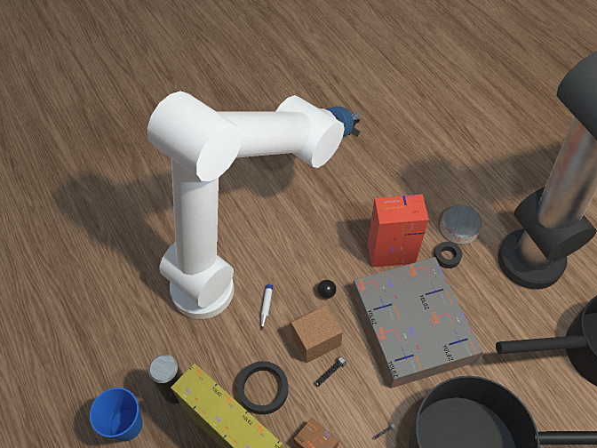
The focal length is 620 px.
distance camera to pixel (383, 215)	1.21 meters
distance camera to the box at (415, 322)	1.22 meters
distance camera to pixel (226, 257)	1.37 meters
